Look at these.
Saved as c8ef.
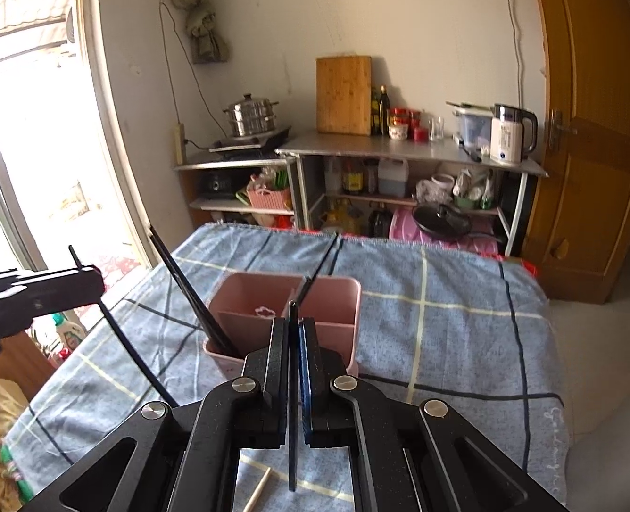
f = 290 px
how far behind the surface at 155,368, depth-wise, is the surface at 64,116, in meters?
1.61 m.
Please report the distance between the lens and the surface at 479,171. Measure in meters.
1.24 m.
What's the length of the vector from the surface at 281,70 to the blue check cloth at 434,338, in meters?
1.64 m.
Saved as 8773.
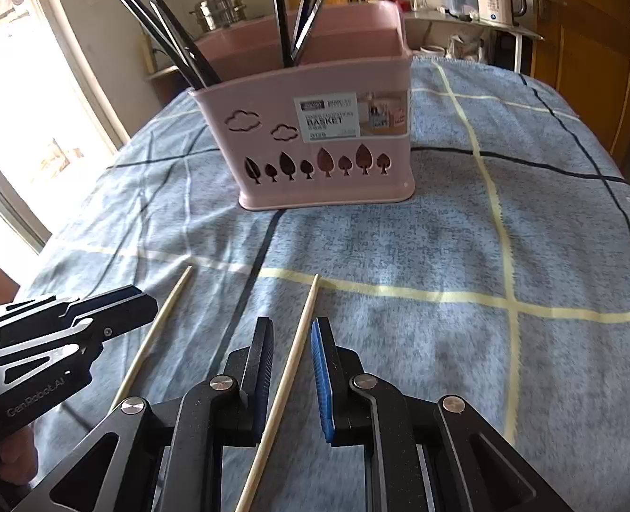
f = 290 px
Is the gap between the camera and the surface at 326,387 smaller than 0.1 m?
Yes.
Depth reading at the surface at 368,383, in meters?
0.08 m.
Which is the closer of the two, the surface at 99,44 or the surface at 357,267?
The surface at 357,267.
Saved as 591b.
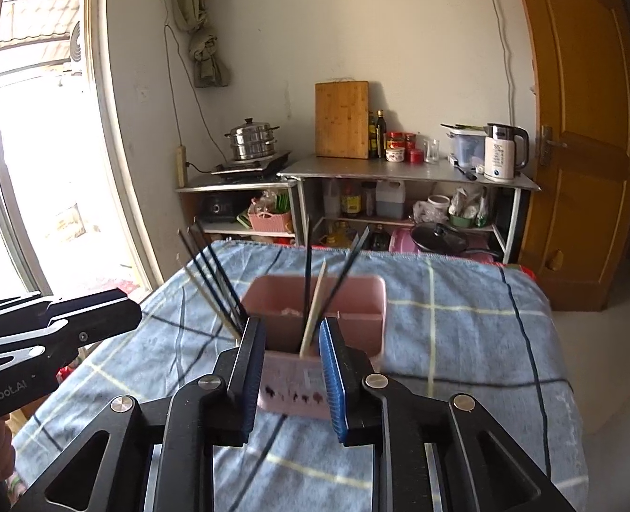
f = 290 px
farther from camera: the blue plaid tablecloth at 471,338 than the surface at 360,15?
No.
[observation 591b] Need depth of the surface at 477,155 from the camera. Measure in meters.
1.18 m.
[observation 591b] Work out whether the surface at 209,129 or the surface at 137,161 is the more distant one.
The surface at 209,129.
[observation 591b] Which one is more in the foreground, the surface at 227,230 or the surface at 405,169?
The surface at 405,169.
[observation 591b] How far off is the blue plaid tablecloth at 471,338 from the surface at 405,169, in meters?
1.06 m.
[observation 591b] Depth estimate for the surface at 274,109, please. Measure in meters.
1.61 m.
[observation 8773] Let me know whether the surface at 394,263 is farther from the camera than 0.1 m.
Yes.
